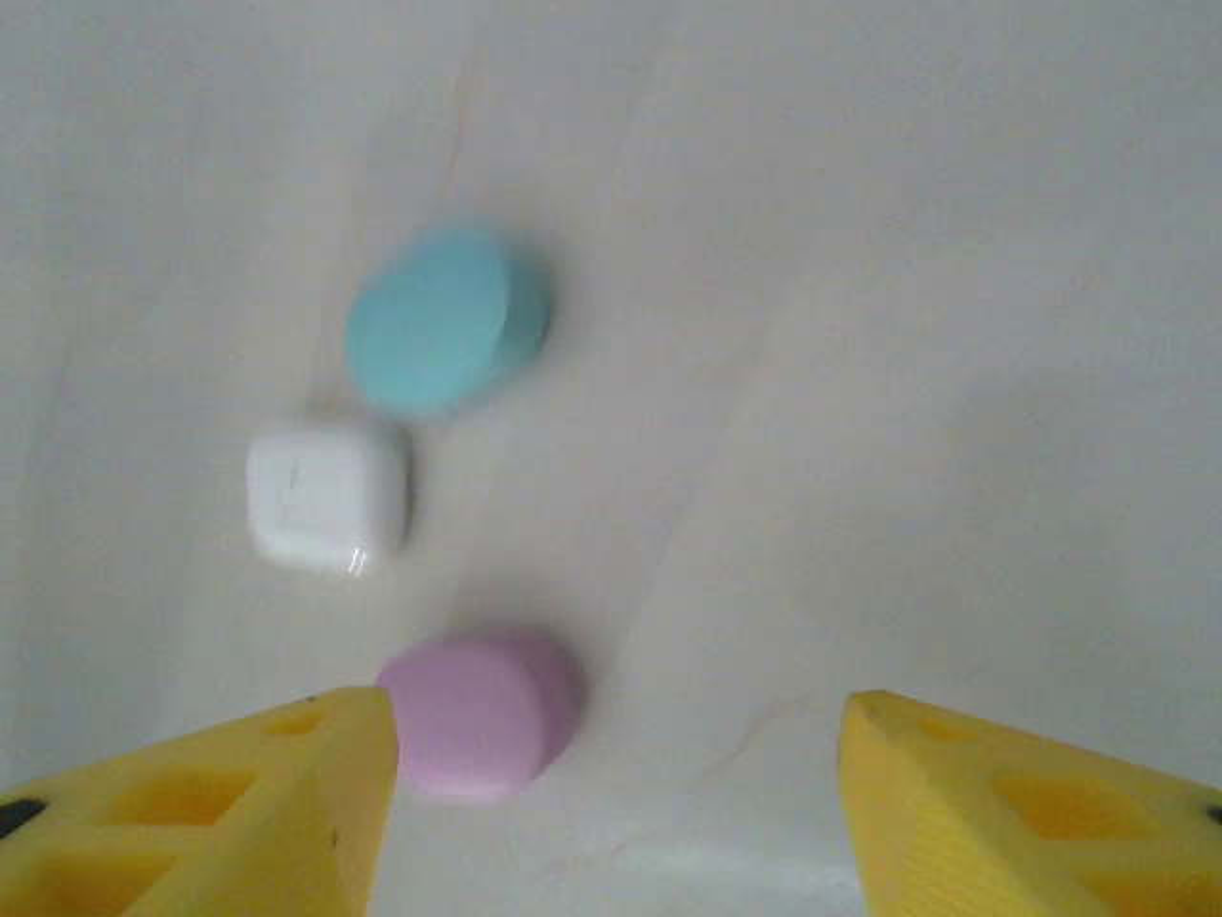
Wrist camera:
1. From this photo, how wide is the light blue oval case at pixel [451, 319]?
2.4 inches.
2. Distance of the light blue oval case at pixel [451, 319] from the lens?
7.5 inches.
